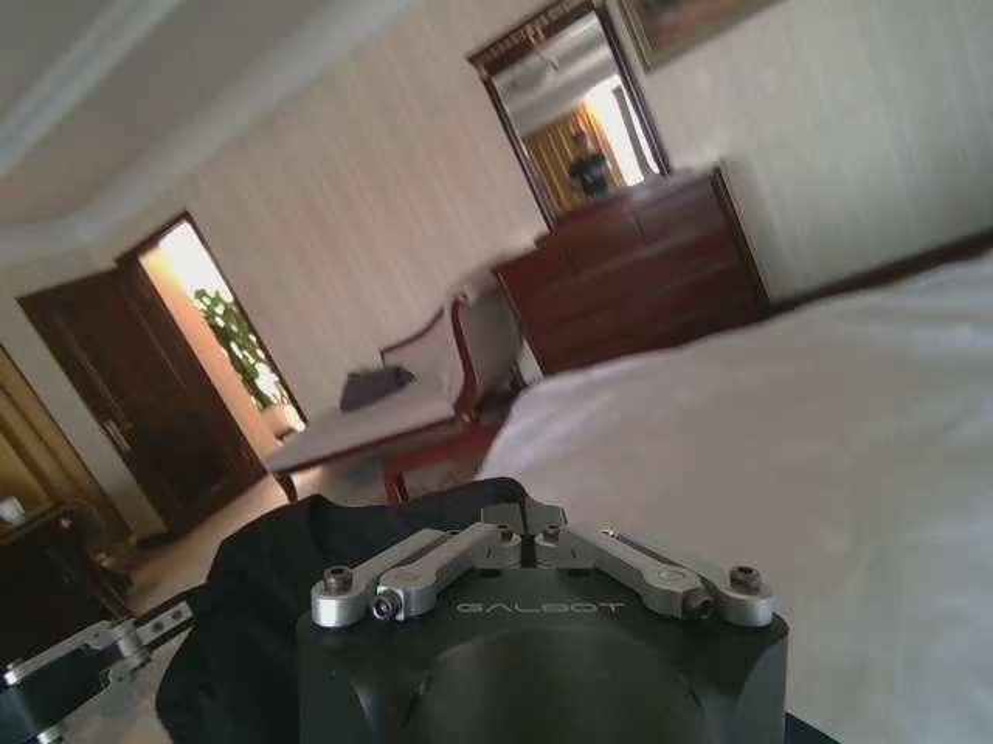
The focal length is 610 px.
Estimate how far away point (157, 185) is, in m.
4.230
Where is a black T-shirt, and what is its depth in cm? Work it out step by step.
Position in the image: (587, 169)
Edges: (588, 155), (588, 196)
Size in pixels = 196 − 155 = 41 px
Real size ≈ 20.2 cm
Distance from the camera = focal length × real size / size in pixels = 610 × 20.2 / 41 = 300.5 cm
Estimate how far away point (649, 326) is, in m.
2.896
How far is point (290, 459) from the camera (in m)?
3.779
